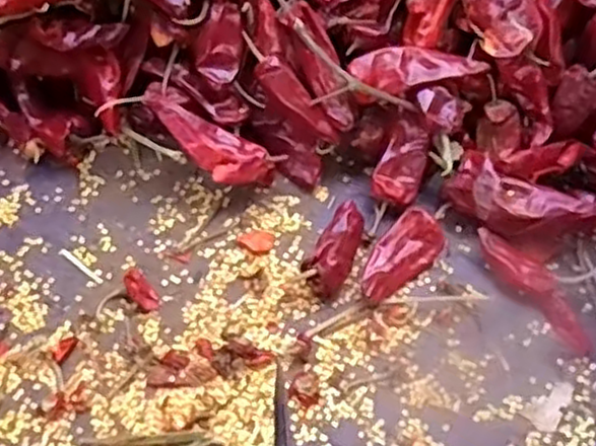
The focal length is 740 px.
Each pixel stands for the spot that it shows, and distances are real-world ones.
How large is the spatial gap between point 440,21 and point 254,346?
0.770 ft

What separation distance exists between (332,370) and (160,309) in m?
0.108

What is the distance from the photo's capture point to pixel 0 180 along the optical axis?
1.578ft

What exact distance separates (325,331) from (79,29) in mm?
241

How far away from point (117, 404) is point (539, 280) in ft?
0.844

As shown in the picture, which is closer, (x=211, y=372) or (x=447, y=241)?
(x=211, y=372)

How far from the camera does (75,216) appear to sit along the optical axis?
47.3 centimetres

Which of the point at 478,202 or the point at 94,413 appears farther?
the point at 478,202

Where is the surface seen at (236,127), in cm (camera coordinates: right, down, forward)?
(-4.0, -6.1, 47.5)

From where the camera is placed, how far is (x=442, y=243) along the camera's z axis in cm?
45.9

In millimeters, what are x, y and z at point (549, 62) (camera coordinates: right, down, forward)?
(158, -101, 466)

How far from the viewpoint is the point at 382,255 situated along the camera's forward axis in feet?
1.505

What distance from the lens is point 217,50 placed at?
46.0cm

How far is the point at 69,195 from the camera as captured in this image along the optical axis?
1.574 ft

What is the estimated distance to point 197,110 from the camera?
0.477 meters

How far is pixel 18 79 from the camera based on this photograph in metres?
0.470

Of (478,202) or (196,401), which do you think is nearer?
(196,401)

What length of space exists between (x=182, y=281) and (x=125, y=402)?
80mm

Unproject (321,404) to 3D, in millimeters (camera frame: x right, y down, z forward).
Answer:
(13, 103, 421)

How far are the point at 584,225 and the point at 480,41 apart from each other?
0.136m

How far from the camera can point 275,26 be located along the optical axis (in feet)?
1.533
